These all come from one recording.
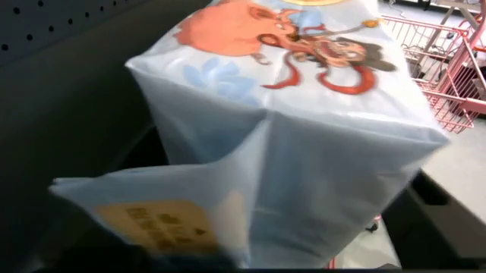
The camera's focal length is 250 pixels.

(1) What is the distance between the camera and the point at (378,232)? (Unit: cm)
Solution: Around 110.9 centimeters.
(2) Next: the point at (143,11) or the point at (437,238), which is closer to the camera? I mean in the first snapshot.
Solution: The point at (437,238).
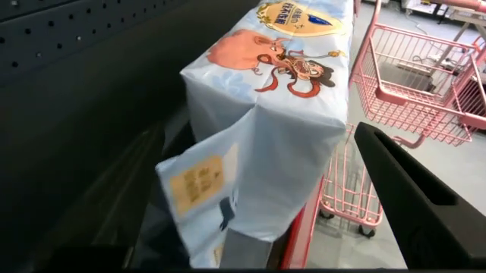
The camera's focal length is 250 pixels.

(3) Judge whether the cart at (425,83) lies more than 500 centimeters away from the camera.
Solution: No.
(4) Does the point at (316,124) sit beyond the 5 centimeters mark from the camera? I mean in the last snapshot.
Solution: Yes.
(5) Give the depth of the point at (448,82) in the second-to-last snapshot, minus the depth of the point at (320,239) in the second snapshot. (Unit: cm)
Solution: -20.1 centimeters.
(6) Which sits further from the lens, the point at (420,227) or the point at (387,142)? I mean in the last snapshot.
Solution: The point at (387,142).
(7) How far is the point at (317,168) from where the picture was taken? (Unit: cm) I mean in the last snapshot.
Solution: Around 10.9 centimeters.
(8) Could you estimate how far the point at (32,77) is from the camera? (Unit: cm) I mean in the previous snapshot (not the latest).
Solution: Around 23.1 centimeters.
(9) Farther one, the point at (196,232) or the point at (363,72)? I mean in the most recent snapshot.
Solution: The point at (363,72).
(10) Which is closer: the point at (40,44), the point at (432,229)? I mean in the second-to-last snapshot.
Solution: The point at (432,229).
